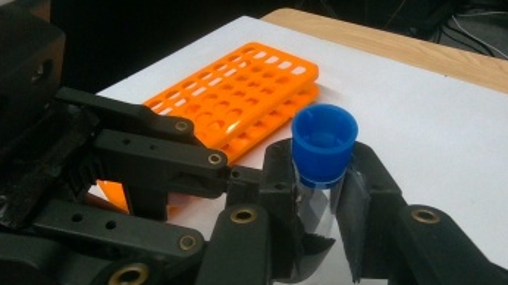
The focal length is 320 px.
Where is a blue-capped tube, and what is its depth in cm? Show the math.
Position in the image: (325, 128)
Edge pixels: (293, 162), (343, 175)
Apparent size = √((343 − 293)² + (175 − 162)²) = 52 px
Real size ≈ 1.2 cm
Distance from the camera = focal length × real size / apparent size = 320 × 1.2 / 52 = 7.4 cm
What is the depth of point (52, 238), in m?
0.09
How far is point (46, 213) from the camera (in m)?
0.10
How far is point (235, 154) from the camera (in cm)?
31.6
